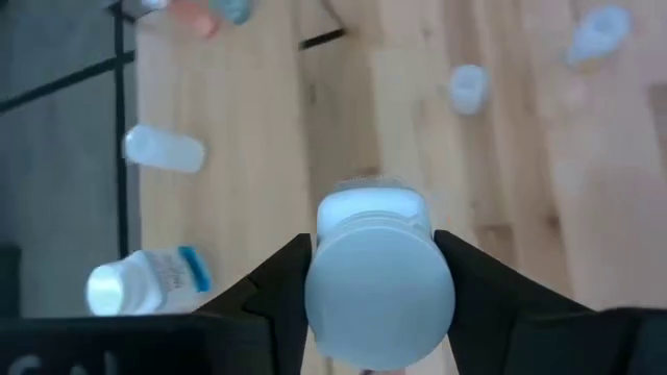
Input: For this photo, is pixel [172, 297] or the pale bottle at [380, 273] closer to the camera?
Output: The pale bottle at [380, 273].
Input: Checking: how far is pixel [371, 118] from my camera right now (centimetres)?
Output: 41.4 cm.
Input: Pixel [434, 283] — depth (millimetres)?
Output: 81 mm.
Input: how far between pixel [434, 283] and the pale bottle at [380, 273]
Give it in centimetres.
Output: 1.3 cm.
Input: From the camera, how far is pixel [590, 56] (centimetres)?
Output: 31.0 cm.
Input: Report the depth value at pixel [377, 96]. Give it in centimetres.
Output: 41.3 cm.
